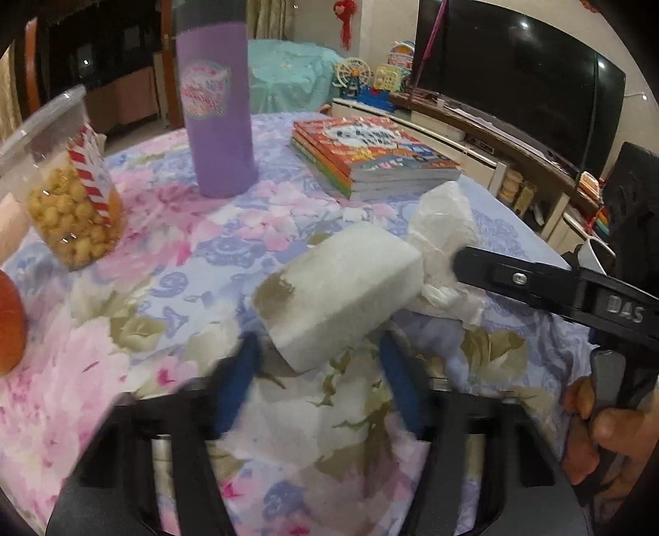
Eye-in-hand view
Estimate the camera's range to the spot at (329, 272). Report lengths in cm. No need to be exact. 12 cm
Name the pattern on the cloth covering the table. Pink and blue floral print
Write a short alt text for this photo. A gripper approaches a white block on a table in a home.
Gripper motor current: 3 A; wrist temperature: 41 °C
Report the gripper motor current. The gripper motor current is 3 A.
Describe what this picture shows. A gripper's jaws reach toward a white block on a cloth-covered table that also holds a stack of books, a purple bottle and a clear container of round yellowish pieces, with a large dark TV screen behind.
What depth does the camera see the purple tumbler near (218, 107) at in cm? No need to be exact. 16 cm
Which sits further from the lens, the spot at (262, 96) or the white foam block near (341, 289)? the spot at (262, 96)
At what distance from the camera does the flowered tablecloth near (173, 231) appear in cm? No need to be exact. 19 cm
